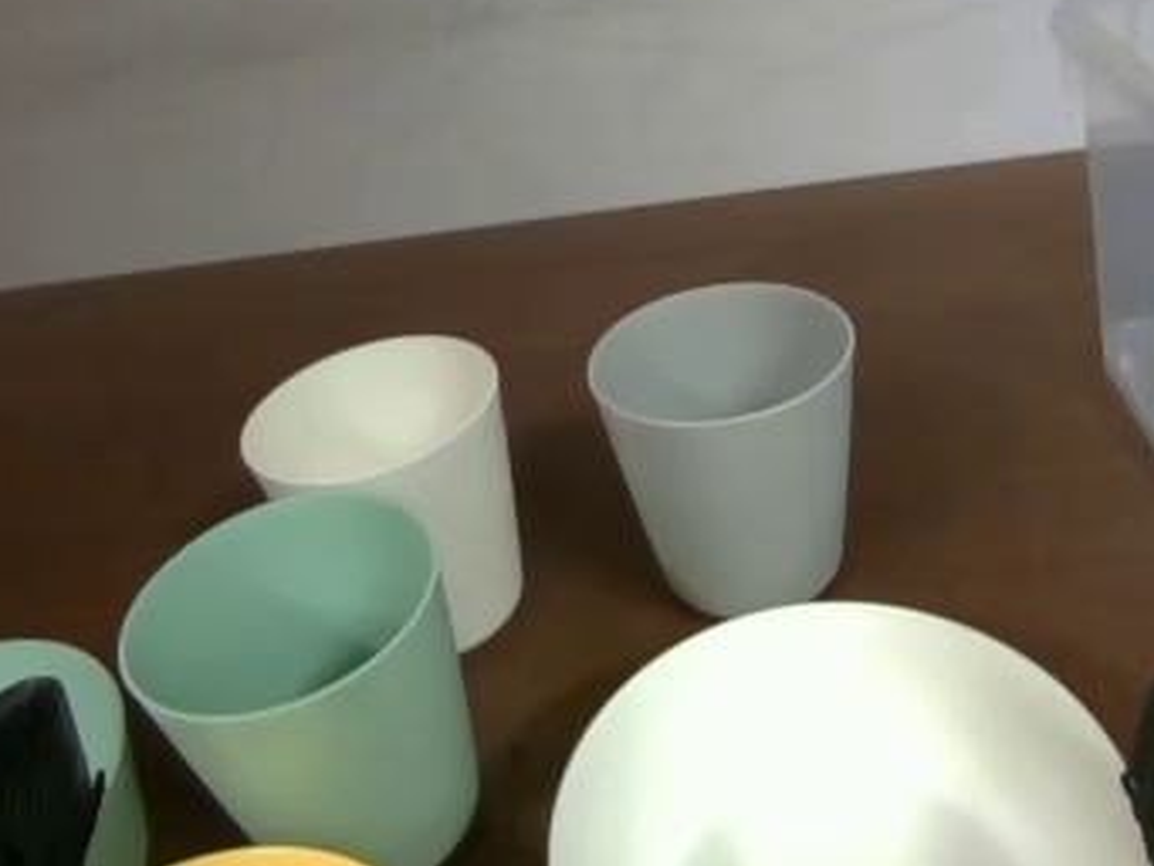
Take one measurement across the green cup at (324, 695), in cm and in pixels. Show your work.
Actual span: about 6.7 cm
Opposite edges: (166, 731), (460, 665)
Span in pixels = sqrt((460 - 166)^2 + (731 - 665)^2) = 301 px
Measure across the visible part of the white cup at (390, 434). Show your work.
Actual span: about 8.6 cm
Opposite edges: (309, 369), (517, 536)
Span in pixels = sqrt((517 - 309)^2 + (536 - 369)^2) = 267 px
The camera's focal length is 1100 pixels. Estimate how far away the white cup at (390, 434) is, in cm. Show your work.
Depth = focal length * actual span / span in pixels = 1100 * 8.6 / 267 = 35.4 cm
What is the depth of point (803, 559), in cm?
32.6
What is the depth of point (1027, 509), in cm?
36.1
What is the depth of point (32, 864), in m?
0.086
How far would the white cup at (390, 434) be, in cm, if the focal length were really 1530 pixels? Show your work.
Depth = focal length * actual span / span in pixels = 1530 * 8.6 / 267 = 49.3 cm
